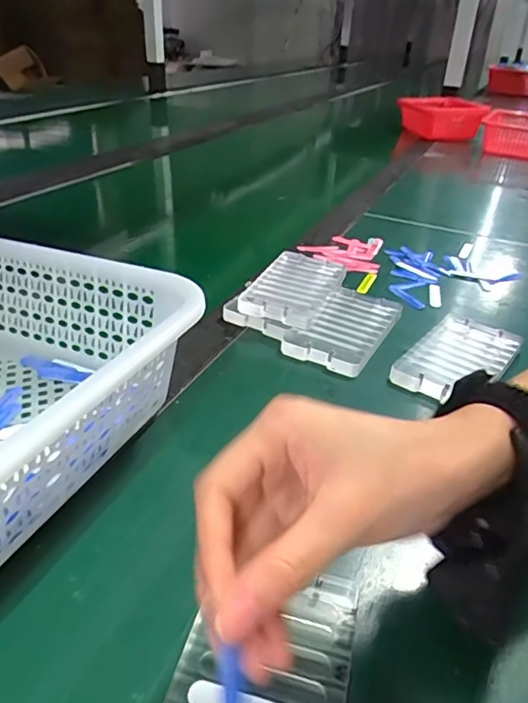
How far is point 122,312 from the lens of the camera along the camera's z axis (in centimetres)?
37.5

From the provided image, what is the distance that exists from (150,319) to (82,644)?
0.665 ft

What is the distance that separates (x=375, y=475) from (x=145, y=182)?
1.742 m

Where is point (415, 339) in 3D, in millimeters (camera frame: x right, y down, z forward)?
(130, -10, 457)

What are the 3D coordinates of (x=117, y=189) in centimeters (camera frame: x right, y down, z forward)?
(-51.1, -56.7, 185.4)

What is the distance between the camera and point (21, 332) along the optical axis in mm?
420

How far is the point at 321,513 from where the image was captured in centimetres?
17.5

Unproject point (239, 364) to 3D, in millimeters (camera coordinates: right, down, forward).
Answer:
(-20, 11, 422)

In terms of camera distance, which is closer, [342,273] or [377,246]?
[342,273]

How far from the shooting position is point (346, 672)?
21.5cm

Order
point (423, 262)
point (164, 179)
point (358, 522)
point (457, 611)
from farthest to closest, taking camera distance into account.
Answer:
1. point (164, 179)
2. point (423, 262)
3. point (457, 611)
4. point (358, 522)

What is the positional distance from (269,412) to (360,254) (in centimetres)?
44.4

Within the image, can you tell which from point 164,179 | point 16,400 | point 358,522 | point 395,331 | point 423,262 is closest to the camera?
point 358,522

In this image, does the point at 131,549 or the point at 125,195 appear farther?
the point at 125,195

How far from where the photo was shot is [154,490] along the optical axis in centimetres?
30.4

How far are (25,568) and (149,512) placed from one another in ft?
0.213

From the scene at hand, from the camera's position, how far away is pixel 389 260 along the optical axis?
0.578m

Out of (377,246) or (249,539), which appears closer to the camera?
(249,539)

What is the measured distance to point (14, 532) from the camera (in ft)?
0.817

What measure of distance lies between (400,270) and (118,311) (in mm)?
315

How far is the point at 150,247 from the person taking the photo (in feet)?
6.609

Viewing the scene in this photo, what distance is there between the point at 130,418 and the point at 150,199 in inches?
64.76

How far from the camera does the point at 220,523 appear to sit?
177mm
